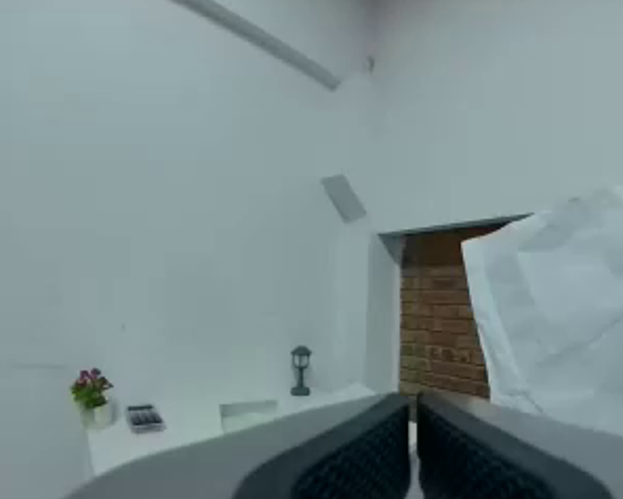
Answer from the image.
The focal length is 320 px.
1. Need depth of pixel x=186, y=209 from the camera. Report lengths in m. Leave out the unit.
1.065
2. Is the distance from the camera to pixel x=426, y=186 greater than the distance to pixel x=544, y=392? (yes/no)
Yes
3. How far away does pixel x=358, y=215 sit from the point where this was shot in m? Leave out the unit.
1.401
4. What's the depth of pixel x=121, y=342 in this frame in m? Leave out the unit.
0.909
